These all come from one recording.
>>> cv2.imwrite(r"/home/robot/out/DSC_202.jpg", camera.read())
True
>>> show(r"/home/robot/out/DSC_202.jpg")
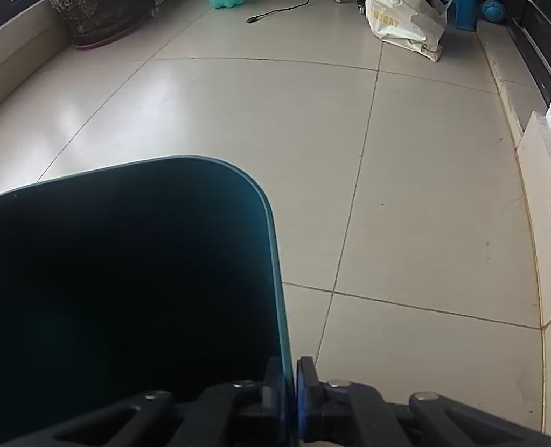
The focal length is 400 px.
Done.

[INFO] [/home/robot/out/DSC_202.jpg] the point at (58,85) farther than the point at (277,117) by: 22 centimeters
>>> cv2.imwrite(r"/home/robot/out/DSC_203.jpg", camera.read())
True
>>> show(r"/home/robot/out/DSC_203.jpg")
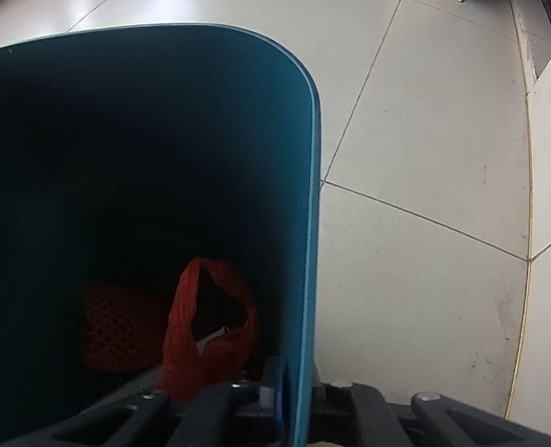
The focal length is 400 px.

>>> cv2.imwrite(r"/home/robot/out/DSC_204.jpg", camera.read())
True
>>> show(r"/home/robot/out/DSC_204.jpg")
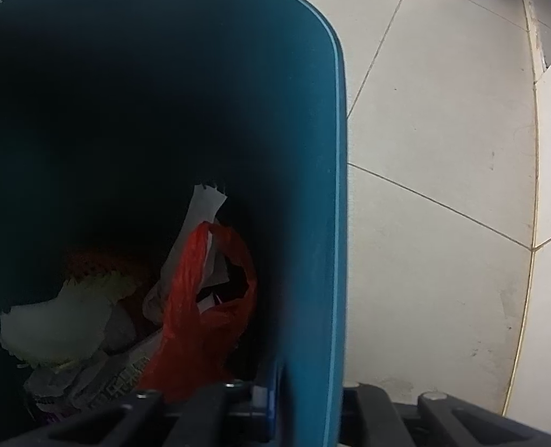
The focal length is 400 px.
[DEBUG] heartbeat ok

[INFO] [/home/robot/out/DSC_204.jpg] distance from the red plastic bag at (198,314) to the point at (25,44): 18 centimeters
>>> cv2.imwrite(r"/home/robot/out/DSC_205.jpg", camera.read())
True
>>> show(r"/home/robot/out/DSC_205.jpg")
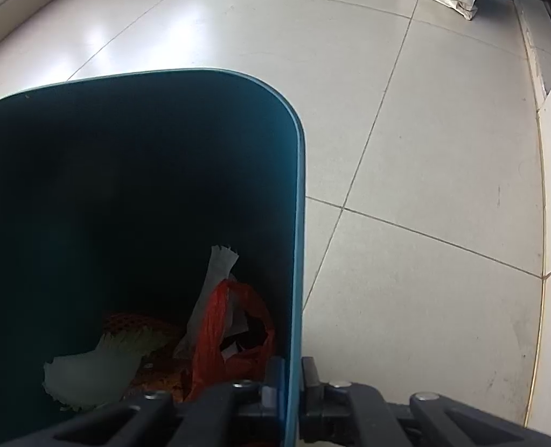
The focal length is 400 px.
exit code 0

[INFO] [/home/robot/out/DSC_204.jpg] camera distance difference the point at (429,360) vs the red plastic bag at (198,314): 12 centimeters
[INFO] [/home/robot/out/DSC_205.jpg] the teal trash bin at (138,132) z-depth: 20 centimeters
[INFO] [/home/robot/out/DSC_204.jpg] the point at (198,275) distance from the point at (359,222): 23 centimeters
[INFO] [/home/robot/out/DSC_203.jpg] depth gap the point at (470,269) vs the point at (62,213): 15 centimeters
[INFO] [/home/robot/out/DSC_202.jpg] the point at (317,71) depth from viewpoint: 82 centimeters
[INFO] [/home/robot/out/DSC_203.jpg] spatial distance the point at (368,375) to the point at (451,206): 24 centimeters
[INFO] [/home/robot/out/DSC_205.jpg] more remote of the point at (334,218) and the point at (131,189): the point at (334,218)
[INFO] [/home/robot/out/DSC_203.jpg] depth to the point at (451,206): 46 centimeters
